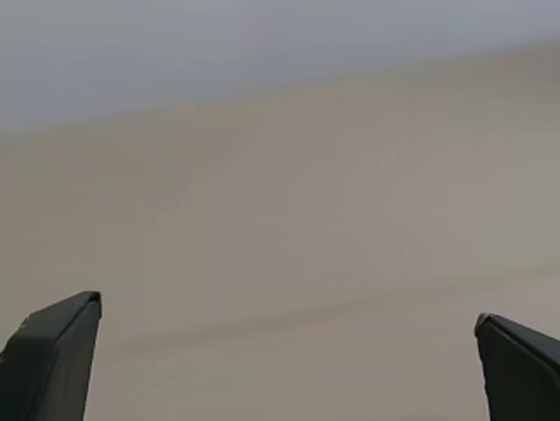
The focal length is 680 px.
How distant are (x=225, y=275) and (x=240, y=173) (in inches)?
8.16

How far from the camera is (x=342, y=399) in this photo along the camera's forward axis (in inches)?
15.11

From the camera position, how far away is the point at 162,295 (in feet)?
1.705

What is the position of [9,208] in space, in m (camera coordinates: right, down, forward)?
(-0.299, -0.002, 0.727)

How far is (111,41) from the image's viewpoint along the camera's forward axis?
87.3 centimetres

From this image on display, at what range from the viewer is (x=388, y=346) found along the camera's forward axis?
1.397ft

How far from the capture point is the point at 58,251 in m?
0.616

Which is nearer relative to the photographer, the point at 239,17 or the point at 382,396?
the point at 382,396

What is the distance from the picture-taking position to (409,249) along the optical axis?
1.738 ft

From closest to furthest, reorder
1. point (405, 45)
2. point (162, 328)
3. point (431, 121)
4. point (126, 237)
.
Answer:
point (162, 328), point (126, 237), point (431, 121), point (405, 45)

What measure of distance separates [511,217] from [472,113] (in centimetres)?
25.3

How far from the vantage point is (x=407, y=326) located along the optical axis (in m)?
0.442

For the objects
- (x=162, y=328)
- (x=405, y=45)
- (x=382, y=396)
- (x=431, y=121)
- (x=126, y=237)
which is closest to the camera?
(x=382, y=396)

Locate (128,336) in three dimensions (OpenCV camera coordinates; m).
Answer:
(-0.109, 0.090, 0.468)

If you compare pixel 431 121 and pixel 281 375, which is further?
pixel 431 121

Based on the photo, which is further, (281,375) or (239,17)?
(239,17)

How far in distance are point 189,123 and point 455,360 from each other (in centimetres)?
59.3

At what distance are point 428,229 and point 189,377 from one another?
0.795ft

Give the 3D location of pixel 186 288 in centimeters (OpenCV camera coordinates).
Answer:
(-7.4, 6.2, 52.4)

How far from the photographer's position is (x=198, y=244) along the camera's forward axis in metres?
0.590

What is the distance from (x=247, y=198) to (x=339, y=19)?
1.177 feet

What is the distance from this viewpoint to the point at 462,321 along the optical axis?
44.0cm

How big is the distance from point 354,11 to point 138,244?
1.547 feet
